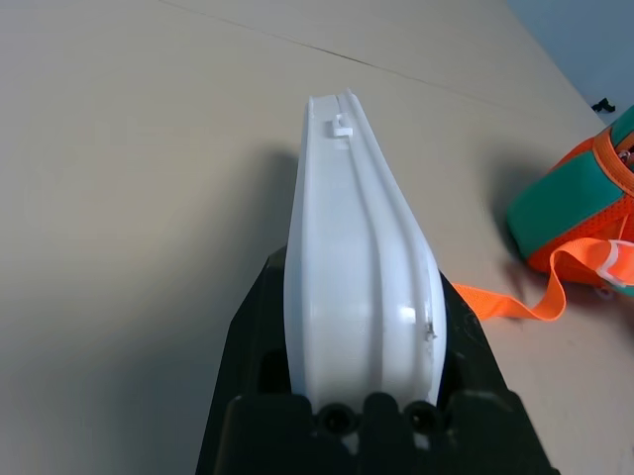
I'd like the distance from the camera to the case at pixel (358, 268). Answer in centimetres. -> It's 8.1 centimetres away.
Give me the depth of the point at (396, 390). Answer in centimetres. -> It's roughly 7.3 centimetres from the lens.
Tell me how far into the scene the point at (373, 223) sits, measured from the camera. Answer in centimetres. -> I'd say 8.8 centimetres.
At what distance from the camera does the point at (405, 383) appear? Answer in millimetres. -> The point at (405, 383) sits about 73 millimetres away.
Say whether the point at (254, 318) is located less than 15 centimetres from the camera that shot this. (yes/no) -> yes
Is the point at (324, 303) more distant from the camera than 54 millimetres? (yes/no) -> yes
